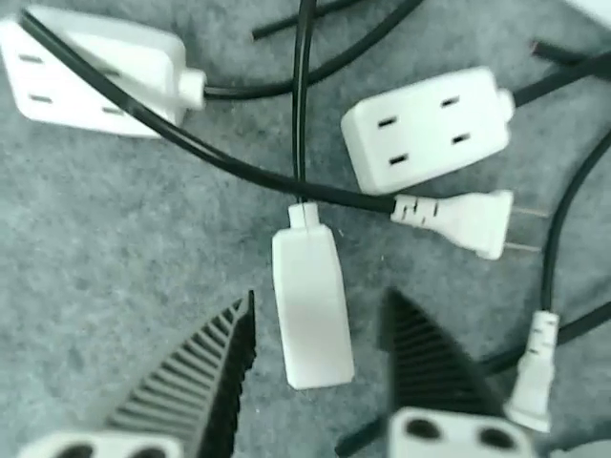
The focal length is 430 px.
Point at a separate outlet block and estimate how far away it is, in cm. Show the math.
Position in the image: (412, 134)
Edges: (350, 155), (512, 101)
Size in pixels = sqrt((512 - 350)^2 + (155 - 101)^2) = 171 px
Physical size: about 5.5 cm
Distance = focal length * physical size / size in pixels = 430 * 5.5 / 171 = 13.8 cm
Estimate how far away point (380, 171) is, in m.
0.137
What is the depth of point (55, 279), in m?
0.154
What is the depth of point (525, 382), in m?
0.149
